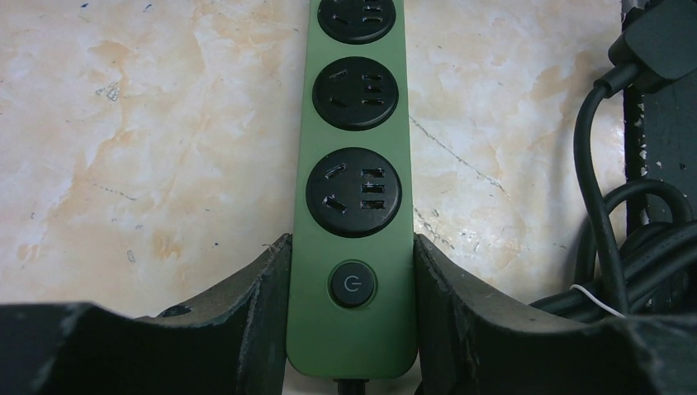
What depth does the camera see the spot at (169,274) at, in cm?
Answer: ~15.3 centimetres
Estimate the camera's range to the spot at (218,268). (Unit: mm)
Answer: ~155 millimetres
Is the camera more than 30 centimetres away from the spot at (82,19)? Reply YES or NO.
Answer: NO
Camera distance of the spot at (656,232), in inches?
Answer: ~6.1 inches
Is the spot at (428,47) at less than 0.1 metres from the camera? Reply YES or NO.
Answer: NO
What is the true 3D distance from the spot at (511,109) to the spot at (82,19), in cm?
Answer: ~24.0 centimetres
